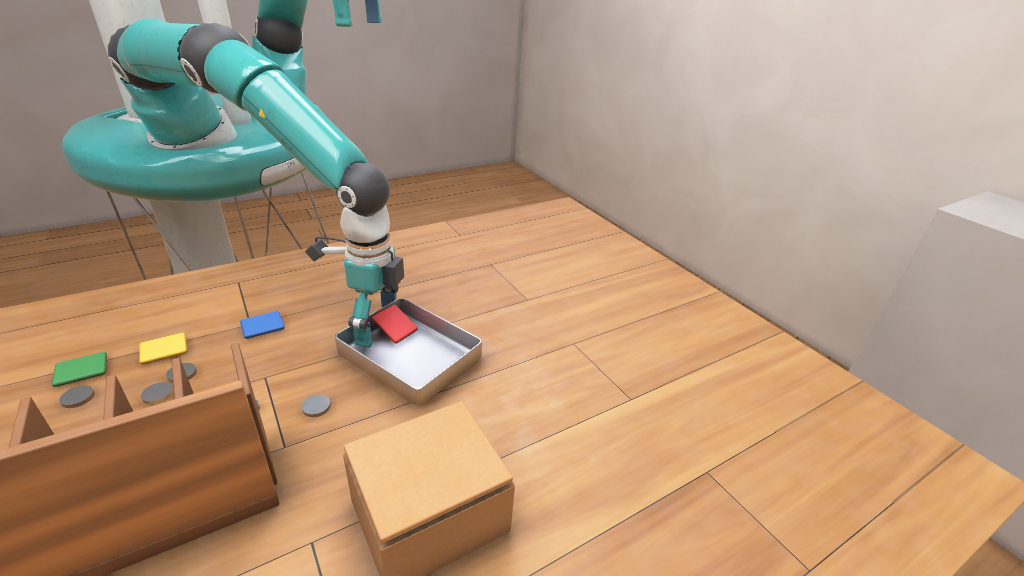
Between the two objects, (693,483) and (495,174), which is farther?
(495,174)

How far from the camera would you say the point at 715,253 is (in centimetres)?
247.6

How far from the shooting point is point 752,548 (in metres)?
0.563

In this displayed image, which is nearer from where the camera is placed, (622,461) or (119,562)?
(119,562)

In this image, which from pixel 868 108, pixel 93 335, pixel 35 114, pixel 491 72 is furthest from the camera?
pixel 491 72

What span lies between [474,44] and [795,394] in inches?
121.85

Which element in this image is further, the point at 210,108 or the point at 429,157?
the point at 429,157

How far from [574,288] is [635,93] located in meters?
2.034

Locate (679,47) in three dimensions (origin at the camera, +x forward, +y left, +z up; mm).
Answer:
(2372, -769, 1105)

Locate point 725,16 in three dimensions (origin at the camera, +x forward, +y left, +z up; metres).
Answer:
(2.142, -0.885, 1.126)

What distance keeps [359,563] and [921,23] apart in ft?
6.843

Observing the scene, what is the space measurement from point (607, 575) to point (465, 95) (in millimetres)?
3304

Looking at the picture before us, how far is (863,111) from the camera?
5.864ft

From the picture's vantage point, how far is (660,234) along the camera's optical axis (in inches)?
108.56

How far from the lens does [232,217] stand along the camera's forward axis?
284.1 cm

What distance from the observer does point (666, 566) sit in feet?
1.773

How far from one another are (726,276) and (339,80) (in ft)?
7.766

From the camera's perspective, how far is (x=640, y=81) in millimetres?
2622

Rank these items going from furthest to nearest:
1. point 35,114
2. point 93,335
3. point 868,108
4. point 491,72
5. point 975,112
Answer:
point 491,72 → point 35,114 → point 868,108 → point 975,112 → point 93,335

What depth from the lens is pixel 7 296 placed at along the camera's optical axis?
2.135 m

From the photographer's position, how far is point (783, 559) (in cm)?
55.4

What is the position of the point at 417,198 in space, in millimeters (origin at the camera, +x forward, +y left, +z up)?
(3193, 584, 553)

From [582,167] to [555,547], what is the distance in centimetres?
285.8
